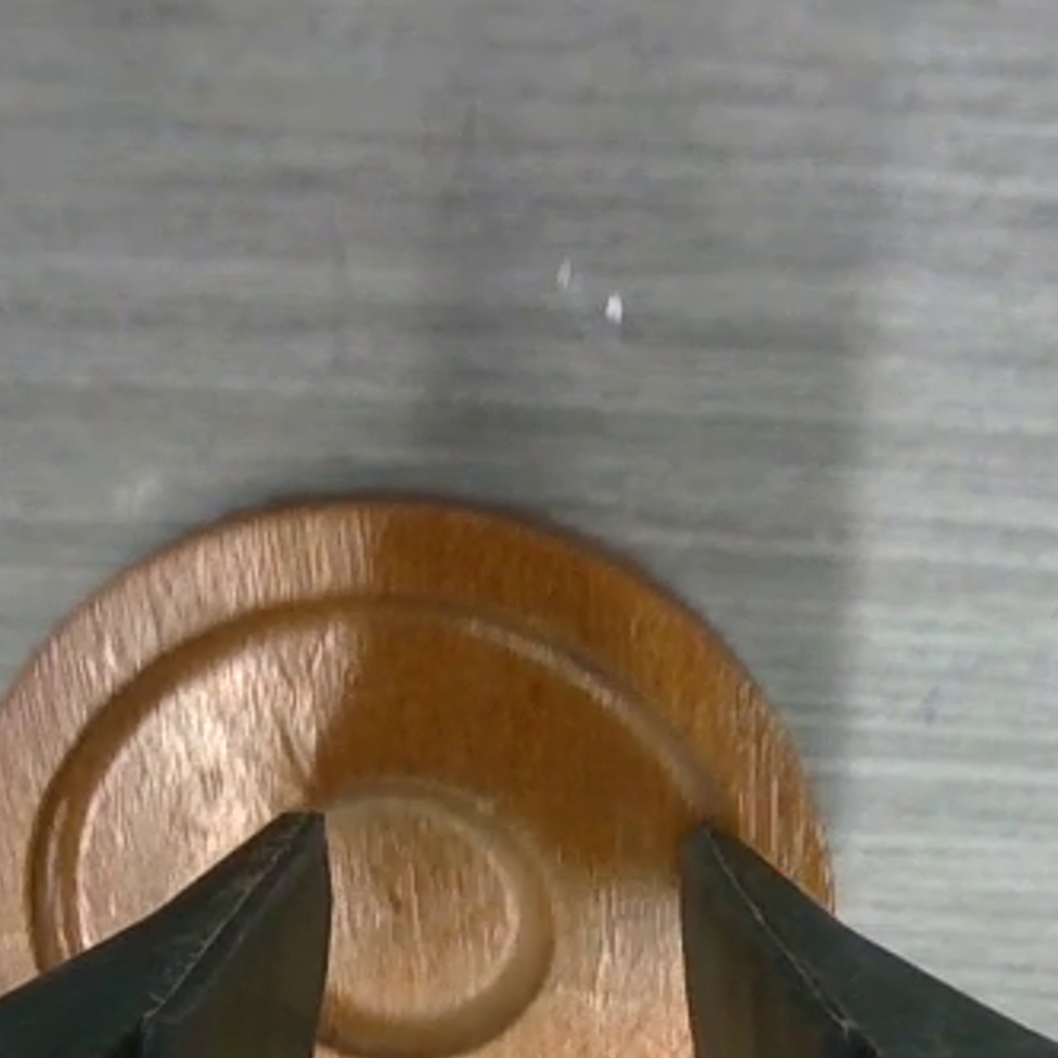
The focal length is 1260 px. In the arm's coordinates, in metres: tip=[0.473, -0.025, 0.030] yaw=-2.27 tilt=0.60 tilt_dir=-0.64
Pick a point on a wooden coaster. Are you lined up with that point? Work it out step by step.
Wooden coaster: pixel (508, 721)
Going straight down, the gripper lands at: (503, 834)
Gap right in the picture: about 0.001 m
Gap up in the picture: about 0.015 m
Picture right, in the arm's axes = (cos(yaw), sin(yaw)) = (cos(-2.27), sin(-2.27)) = (-0.644, -0.765)
Picture up, in the arm's axes = (-sin(yaw), cos(yaw)) = (0.765, -0.644)
Move = gap right * picture right + gap up * picture up = 0.001 * (-0.644, -0.765) + 0.015 * (0.765, -0.644) = (0.011, -0.010) m
New position = tip + move = (0.473, -0.025) + (0.011, -0.010) = (0.484, -0.035) m
Distance to move = sqrt(0.011^2 + (-0.010)^2) = 0.015 m
Lined up (within 0.02 m)? 0.015 < 0.02, so yes
